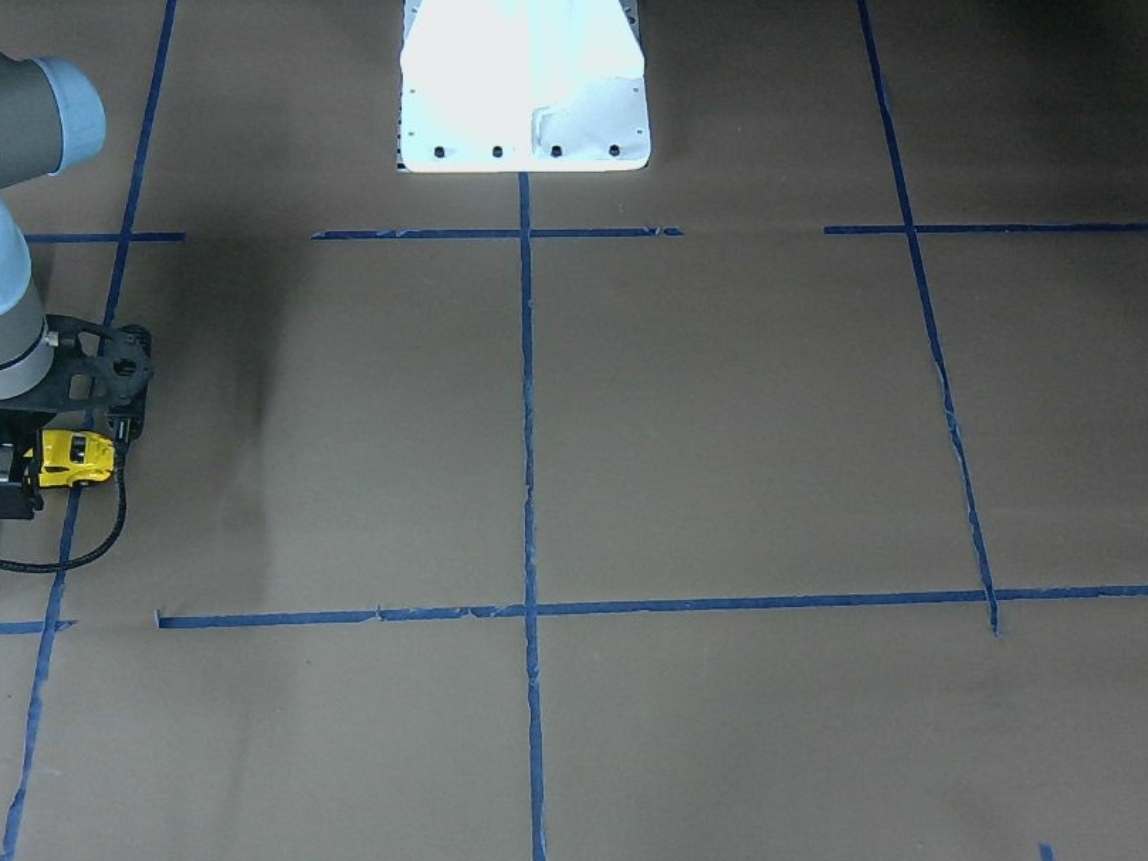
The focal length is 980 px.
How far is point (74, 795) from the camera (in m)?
0.755
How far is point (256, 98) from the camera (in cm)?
105.5
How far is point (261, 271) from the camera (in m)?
0.963
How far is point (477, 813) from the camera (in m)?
0.766
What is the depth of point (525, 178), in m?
1.021
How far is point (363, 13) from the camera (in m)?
1.114
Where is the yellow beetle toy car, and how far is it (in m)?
(70, 457), 0.840 m
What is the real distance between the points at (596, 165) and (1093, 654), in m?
0.672
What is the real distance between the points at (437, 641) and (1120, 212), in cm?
83.5
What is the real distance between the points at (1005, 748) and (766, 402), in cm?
36.4
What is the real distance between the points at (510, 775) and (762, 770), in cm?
20.2
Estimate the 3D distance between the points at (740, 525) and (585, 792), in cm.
26.8
